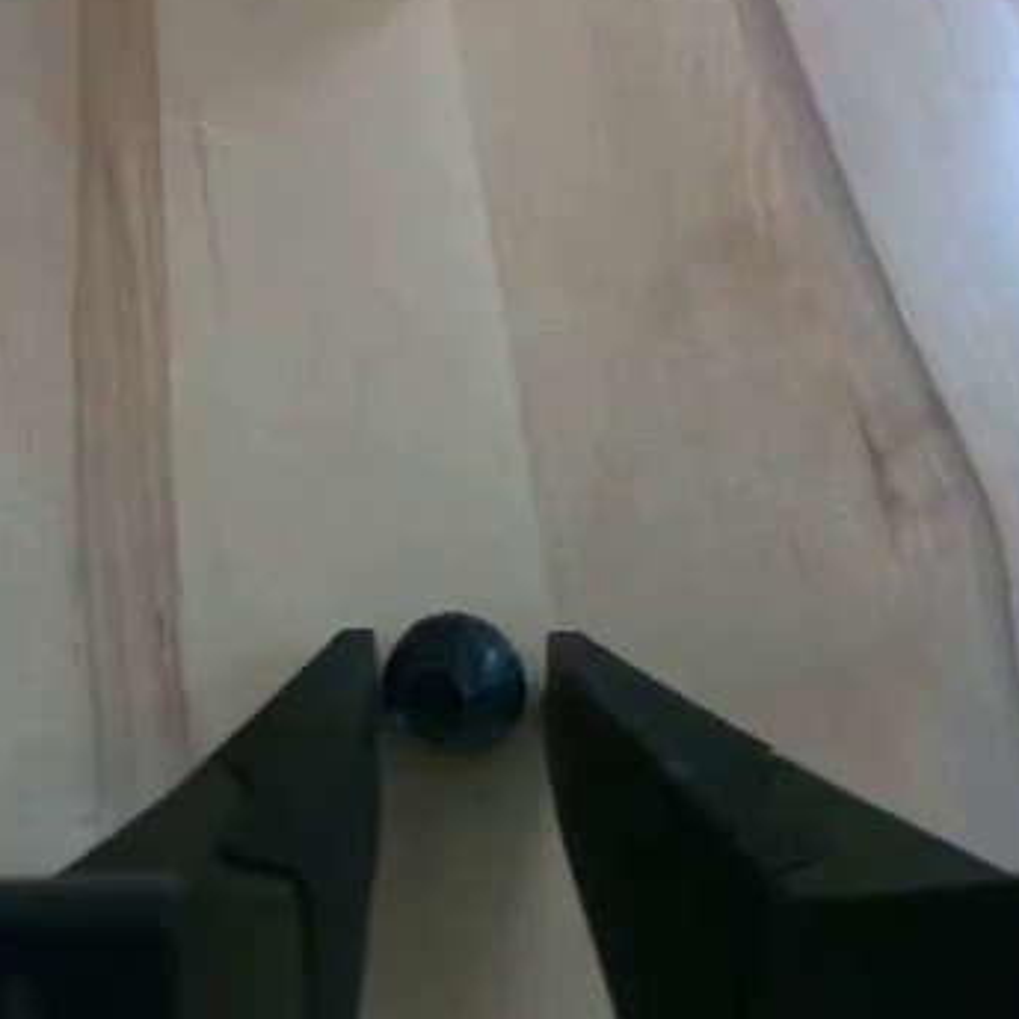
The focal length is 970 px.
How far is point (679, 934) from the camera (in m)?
0.072
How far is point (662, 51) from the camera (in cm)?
14.5
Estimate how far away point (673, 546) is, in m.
0.120
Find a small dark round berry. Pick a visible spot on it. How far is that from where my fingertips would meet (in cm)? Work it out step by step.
Where the fingertips would meet: at (484, 676), depth ≈ 10.9 cm
Small dark round berry: at (451, 670), depth ≈ 10.4 cm
Ahead = object depth − fingertip depth = 10.4 − 10.9 = -0.5 cm
Right of the fingertips ≈ -0.4 cm
Down from the fingertips ≈ -0.1 cm
Total distance = √(ahead² + right² + down²) = √((-0.5)² + (-0.4)² + (-0.1)²) = 0.6 cm
